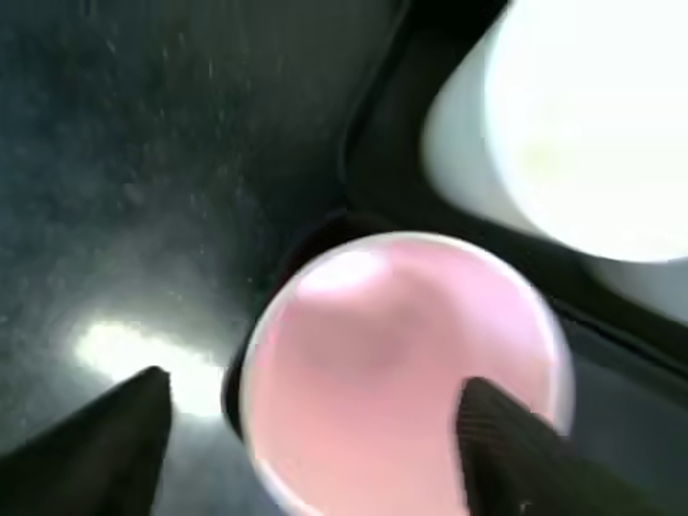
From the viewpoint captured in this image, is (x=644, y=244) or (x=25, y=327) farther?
(x=25, y=327)

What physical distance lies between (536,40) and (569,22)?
0.010 m

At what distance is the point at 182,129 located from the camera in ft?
0.594

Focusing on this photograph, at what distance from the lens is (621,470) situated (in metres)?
0.221

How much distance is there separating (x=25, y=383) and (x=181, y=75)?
141mm

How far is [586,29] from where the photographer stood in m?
0.118

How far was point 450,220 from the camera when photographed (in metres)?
0.205

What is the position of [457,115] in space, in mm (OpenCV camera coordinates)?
(34, -43, 143)

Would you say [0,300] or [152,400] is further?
[0,300]

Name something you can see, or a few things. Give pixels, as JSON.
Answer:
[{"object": "pink cup", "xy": [403, 374]}]

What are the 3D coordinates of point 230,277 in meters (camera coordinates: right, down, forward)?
(-0.047, 0.008, 0.188)

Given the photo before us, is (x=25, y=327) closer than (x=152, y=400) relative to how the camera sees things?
No

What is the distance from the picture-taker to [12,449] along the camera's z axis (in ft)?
0.576

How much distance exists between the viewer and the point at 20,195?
17.1 cm

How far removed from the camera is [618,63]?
121 millimetres

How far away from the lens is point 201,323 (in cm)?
18.7

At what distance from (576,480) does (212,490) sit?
16.8 cm

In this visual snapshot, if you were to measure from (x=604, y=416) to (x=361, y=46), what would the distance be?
19.1 cm
